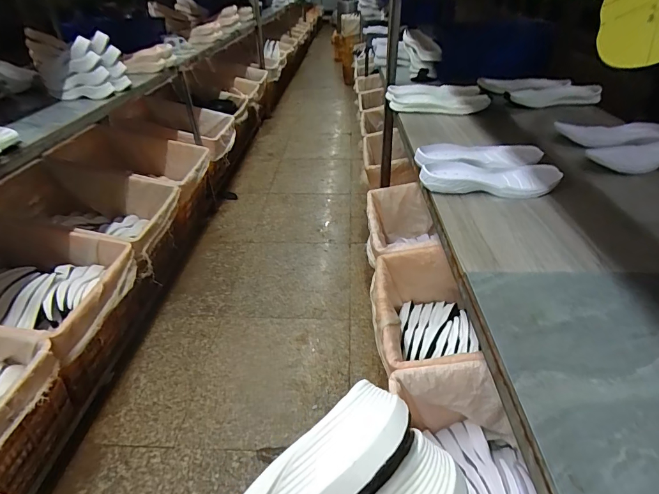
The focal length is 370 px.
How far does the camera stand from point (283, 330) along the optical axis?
172.7 centimetres

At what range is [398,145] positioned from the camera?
2227 millimetres

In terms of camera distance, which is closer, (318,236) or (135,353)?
(135,353)

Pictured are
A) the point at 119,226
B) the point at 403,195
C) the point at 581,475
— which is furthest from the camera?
the point at 119,226

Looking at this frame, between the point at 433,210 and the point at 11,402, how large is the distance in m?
1.138

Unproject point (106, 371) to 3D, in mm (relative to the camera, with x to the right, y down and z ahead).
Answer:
(-894, 497, 1489)

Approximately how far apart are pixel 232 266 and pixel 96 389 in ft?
3.170

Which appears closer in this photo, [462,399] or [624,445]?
[624,445]

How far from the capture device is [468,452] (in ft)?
3.122

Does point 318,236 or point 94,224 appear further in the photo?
point 318,236

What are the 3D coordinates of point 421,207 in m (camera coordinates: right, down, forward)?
(0.421, -0.182, 1.699)

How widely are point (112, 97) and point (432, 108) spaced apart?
1380 millimetres

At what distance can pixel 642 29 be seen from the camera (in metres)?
0.229

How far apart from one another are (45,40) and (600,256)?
260.3 cm

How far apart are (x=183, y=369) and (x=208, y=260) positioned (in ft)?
2.650

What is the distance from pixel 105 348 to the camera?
1439mm

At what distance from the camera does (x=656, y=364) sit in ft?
1.420

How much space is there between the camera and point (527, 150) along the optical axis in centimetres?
86.7

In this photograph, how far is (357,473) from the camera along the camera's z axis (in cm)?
19.0

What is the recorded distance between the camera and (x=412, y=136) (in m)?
1.222

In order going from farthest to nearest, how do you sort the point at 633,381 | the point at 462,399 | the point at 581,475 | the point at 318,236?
the point at 318,236
the point at 462,399
the point at 633,381
the point at 581,475

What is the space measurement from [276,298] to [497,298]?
59.66 inches

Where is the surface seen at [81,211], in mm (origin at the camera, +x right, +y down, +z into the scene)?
(-1288, -184, 1930)
